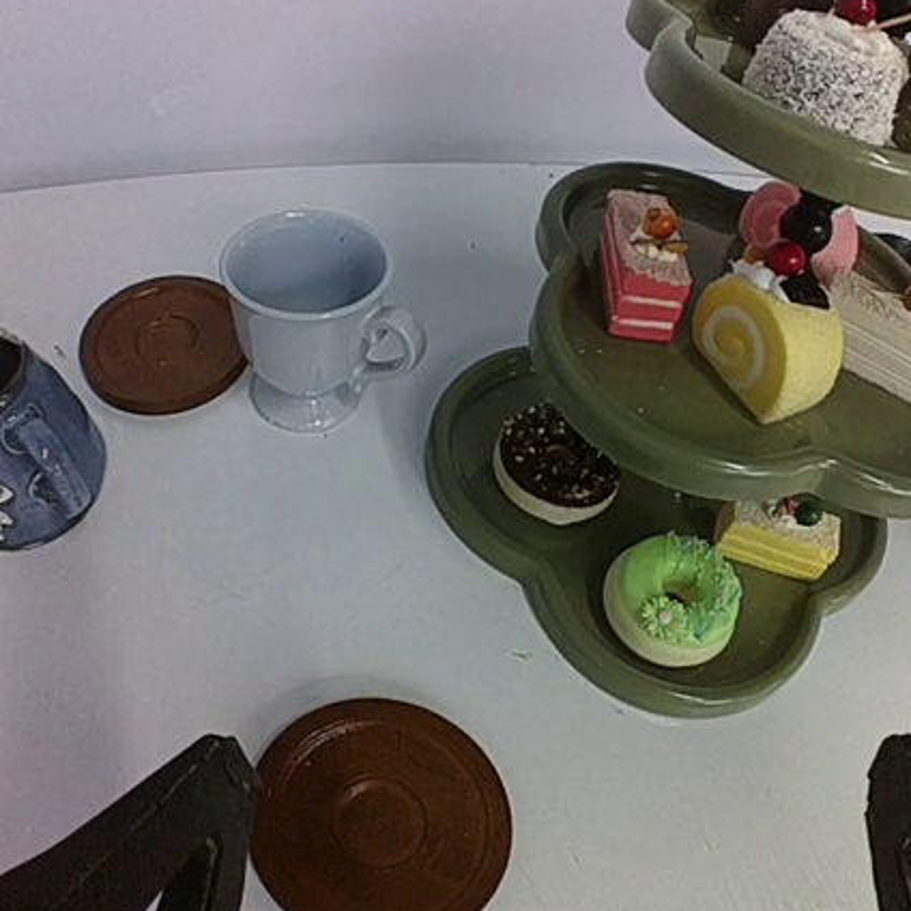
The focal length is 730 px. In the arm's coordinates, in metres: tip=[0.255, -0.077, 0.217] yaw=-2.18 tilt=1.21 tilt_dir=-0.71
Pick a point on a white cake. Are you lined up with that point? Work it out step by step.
White cake: pixel (826, 69)
Spot straight below the gripper: (427, 899)
Error right in the image ≈ 0.069 m
Error up in the image ≈ 0.184 m
Image right, in the arm's axes = (cos(yaw), sin(yaw)) = (cos(-2.18), sin(-2.18)) = (-0.572, -0.820)
Image up, in the arm's axes = (-sin(yaw), cos(yaw)) = (0.820, -0.572)
Move = error right · image right + error up · image up = 0.069 · (-0.572, -0.820) + 0.184 · (0.820, -0.572) = (0.111, -0.162) m
Goal = tip + move = (0.255, -0.077) + (0.111, -0.162) = (0.366, -0.239) m
Distance to move = √(0.111² + (-0.162)²) = 0.196 m
Lined up (within 0.02 m)? 0.196 ≥ 0.02, so no
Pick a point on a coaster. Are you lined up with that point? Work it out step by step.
Coaster: pixel (381, 821)
Spot straight below the gripper: (427, 899)
Error right in the image ≈ -0.021 m
Error up in the image ≈ 0.032 m
Image right, in the arm's axes = (cos(yaw), sin(yaw)) = (cos(-2.18), sin(-2.18)) = (-0.572, -0.820)
Image up, in the arm's axes = (-sin(yaw), cos(yaw)) = (0.820, -0.572)
Move = error right · image right + error up · image up = -0.021 · (-0.572, -0.820) + 0.032 · (0.820, -0.572) = (0.038, -0.001) m
Goal = tip + move = (0.255, -0.077) + (0.038, -0.001) = (0.293, -0.078) m
Distance to move = √(0.038² + (-0.001)²) = 0.038 m
Lined up (within 0.02 m)? 0.038 ≥ 0.02, so no
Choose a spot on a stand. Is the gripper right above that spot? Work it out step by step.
Stand: pixel (639, 381)
Spot straight below the gripper: (427, 899)
Error right in the image ≈ 0.051 m
Error up in the image ≈ 0.175 m
Image right, in the arm's axes = (cos(yaw), sin(yaw)) = (cos(-2.18), sin(-2.18)) = (-0.572, -0.820)
Image up, in the arm's axes = (-sin(yaw), cos(yaw)) = (0.820, -0.572)
Move = error right · image right + error up · image up = 0.051 · (-0.572, -0.820) + 0.175 · (0.820, -0.572) = (0.114, -0.142) m
Goal = tip + move = (0.255, -0.077) + (0.114, -0.142) = (0.369, -0.219) m
Distance to move = √(0.114² + (-0.142)²) = 0.182 m
Lined up (within 0.02 m)? 0.182 ≥ 0.02, so no
